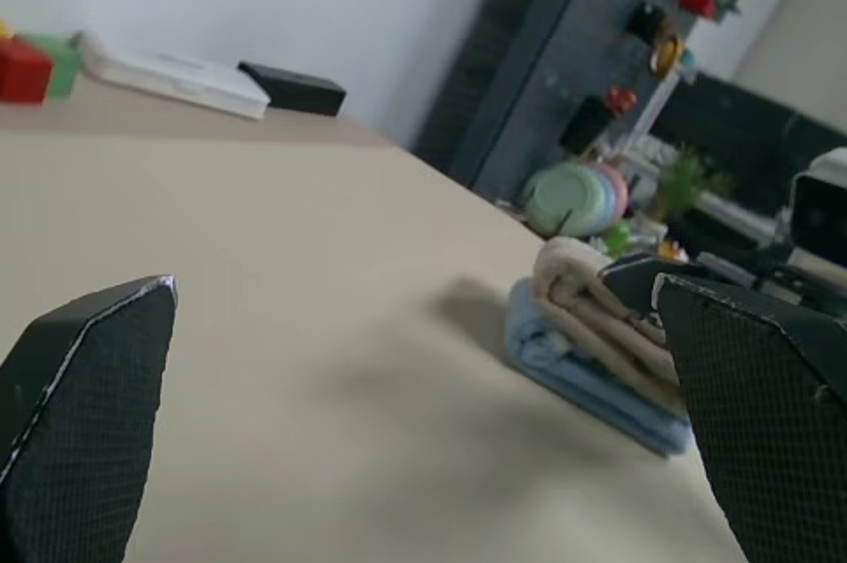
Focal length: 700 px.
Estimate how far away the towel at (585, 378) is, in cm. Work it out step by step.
Physical span ≈ 14.8 cm
Edges: (507, 309), (672, 455)
Span in the image = √((672 − 507)² + (455 − 309)²) = 220 px
Distance = focal length × physical span ÷ span in the image = 700 × 14.8 ÷ 220 = 47.1 cm
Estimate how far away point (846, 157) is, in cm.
32.6
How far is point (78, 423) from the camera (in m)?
0.071
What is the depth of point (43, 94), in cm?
55.8
